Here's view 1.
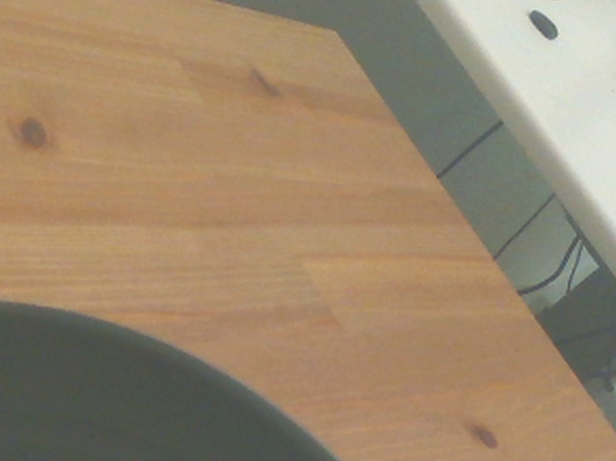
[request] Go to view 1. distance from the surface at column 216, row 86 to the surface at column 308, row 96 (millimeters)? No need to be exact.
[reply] Roughly 82 millimeters
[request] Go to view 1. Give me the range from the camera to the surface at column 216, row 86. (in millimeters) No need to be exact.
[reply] Roughly 647 millimeters
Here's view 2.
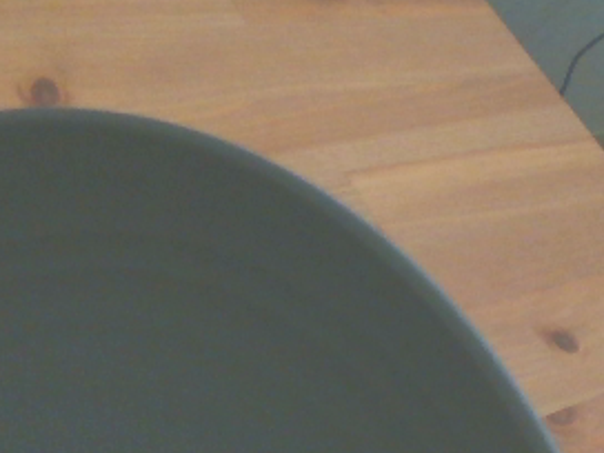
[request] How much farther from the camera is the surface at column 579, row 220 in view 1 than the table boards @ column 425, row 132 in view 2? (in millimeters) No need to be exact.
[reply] 229 millimeters
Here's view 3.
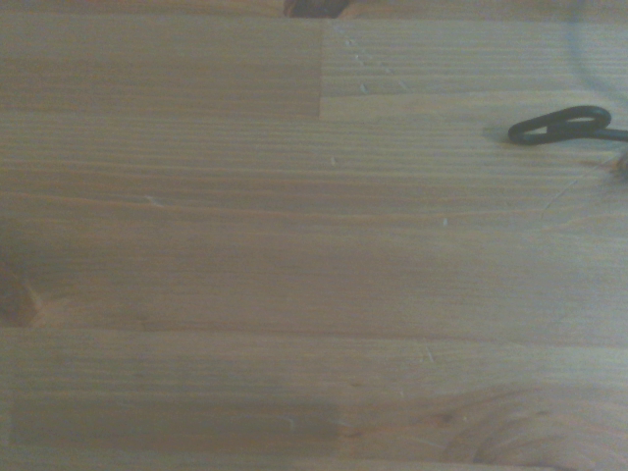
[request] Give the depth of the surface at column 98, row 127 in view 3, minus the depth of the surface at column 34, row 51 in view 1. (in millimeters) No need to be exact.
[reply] -298 millimeters
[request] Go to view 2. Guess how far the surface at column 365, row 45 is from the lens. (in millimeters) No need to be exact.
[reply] Roughly 681 millimeters
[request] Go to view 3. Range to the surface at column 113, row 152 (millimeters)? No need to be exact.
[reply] Roughly 257 millimeters
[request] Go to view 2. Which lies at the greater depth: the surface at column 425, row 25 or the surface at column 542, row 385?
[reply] The surface at column 425, row 25
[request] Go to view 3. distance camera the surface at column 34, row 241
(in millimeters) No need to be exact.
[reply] Roughly 252 millimeters
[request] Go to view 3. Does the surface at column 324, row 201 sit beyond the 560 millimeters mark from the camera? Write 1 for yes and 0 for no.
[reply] 0
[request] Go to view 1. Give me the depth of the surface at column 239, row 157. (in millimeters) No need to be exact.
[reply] Roughly 614 millimeters
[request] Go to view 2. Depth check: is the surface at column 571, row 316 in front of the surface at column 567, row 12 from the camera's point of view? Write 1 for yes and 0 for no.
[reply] 1
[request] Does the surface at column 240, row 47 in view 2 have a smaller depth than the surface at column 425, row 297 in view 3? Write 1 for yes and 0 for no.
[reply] 0
